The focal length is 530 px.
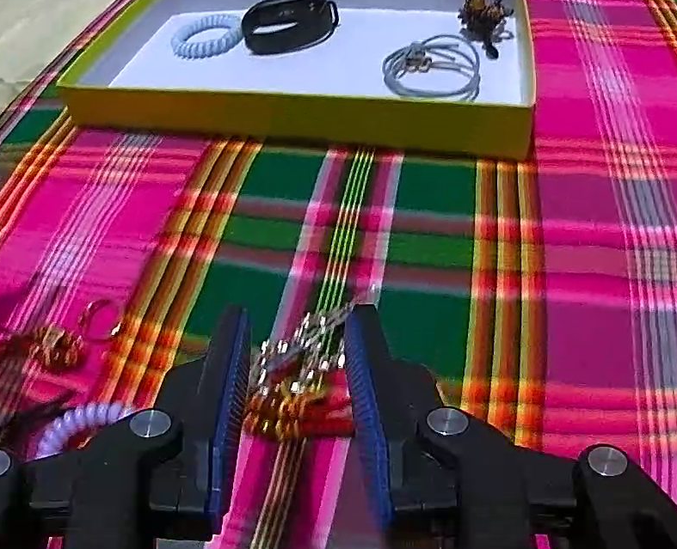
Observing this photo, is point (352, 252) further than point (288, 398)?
Yes

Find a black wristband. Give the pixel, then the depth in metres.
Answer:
(287, 23), 0.343 metres

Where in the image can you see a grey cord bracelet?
[429, 67]

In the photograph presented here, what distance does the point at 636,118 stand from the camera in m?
0.256

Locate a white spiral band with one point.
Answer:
(203,37)

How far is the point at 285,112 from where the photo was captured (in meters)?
0.255

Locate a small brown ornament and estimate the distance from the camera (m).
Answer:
(483,11), 0.291 m

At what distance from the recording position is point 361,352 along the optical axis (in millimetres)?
107

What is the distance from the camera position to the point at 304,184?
0.254 metres

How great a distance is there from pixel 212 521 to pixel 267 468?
114 mm

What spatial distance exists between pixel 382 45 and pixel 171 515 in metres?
0.311

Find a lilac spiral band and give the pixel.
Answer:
(77, 425)

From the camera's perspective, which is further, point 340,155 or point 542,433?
point 340,155

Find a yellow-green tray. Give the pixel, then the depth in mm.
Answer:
(297, 120), 259 mm

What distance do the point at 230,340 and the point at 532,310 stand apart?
136mm

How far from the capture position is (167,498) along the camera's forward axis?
70mm

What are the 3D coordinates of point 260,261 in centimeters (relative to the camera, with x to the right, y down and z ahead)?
(-3.4, -0.5, 23.0)

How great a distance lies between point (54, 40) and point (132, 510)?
648 millimetres

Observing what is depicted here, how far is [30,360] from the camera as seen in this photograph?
209mm

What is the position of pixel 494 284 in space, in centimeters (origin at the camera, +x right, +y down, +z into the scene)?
(6.4, 0.5, 21.1)

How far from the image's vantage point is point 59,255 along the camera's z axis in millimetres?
243

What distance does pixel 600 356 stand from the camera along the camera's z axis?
18.7 centimetres
